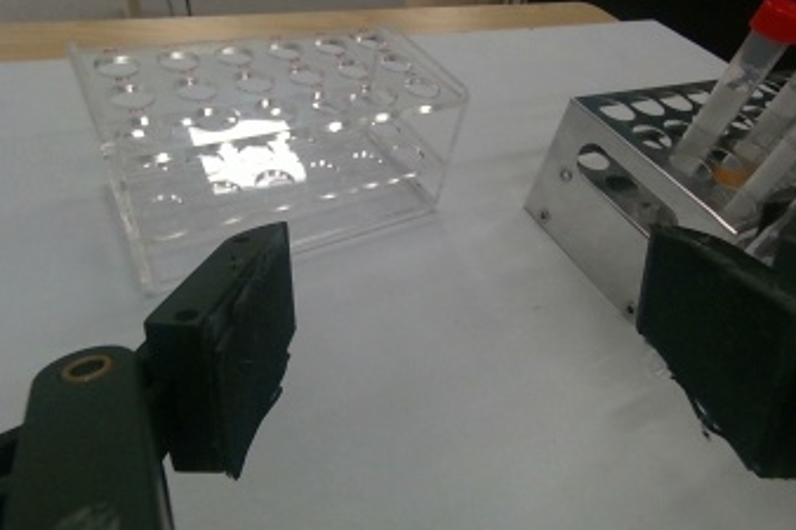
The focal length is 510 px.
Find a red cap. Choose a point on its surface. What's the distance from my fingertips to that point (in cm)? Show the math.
Where the fingertips would meet: pixel (457, 281), depth ≈ 11.4 cm
Red cap: pixel (783, 17), depth ≈ 21.0 cm
Ahead = object depth - fingertip depth = 21.0 - 11.4 = 9.6 cm
Right of the fingertips ≈ 14.3 cm
Down from the fingertips ≈ -10.3 cm
Straight-line distance = √(ahead² + right² + down²) = √(9.6² + 14.3² + (-10.3)²) = 20.1 cm
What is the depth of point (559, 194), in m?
0.278
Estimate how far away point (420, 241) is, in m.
0.270
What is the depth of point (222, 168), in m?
0.207
